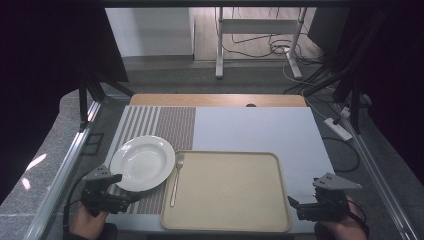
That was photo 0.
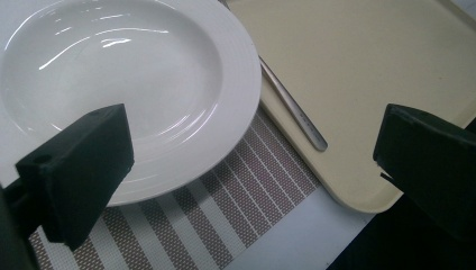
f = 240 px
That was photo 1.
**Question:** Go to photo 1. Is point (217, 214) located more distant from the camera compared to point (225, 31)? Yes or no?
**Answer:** no

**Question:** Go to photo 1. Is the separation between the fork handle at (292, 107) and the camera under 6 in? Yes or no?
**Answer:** no

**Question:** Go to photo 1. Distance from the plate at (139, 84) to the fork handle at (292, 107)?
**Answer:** 5.3 in

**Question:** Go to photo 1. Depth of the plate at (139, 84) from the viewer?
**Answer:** 7.9 in

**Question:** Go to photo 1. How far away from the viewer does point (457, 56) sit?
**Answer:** 12.5 in

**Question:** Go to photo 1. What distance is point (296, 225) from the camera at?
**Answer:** 7.3 in

